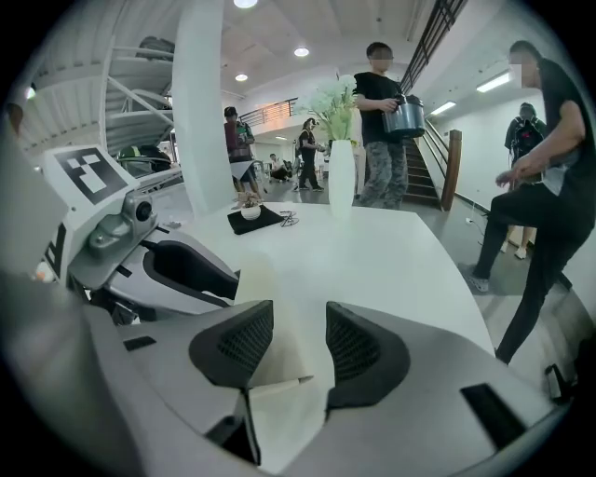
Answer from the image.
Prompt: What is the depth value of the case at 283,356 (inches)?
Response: 4.6 inches

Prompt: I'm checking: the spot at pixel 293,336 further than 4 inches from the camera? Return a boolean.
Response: true

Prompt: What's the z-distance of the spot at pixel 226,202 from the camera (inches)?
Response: 36.2 inches

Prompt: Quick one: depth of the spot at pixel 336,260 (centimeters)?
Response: 24.4 centimeters

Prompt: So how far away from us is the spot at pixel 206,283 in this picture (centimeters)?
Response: 13.2 centimeters

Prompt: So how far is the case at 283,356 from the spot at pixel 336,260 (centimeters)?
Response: 17.0 centimeters

